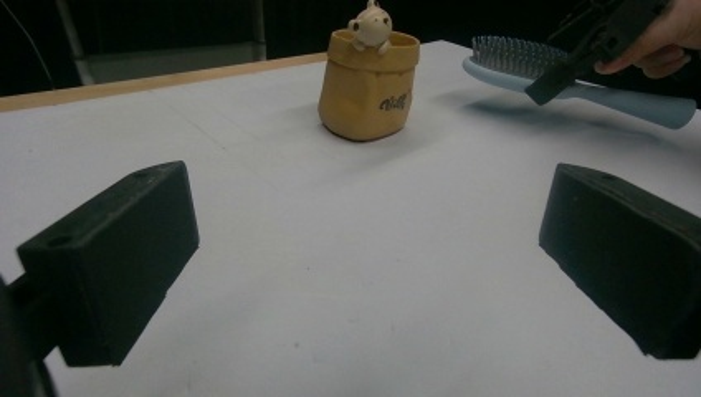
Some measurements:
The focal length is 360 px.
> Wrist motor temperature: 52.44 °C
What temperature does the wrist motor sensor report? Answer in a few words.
52.44 °C
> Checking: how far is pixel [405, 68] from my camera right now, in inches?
approx. 11.4 in
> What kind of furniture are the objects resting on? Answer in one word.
Table
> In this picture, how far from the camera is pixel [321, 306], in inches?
approx. 6.6 in
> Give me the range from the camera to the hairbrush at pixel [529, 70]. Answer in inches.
approx. 14.2 in
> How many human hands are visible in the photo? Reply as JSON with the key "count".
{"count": 1}
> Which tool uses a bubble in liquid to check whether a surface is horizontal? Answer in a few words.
A spirit level
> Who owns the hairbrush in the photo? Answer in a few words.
Can't tell from the photo
